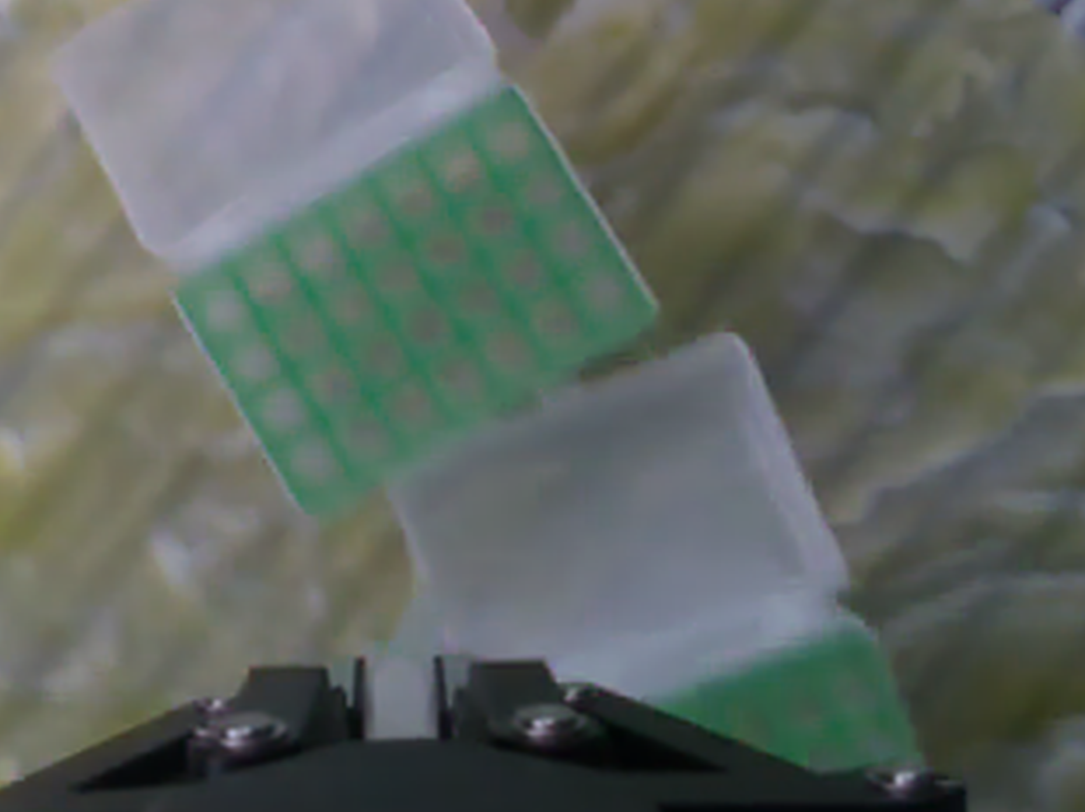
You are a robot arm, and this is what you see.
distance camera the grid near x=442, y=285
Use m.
0.48m
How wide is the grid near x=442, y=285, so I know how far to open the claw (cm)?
8cm
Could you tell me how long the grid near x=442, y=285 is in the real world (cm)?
12cm
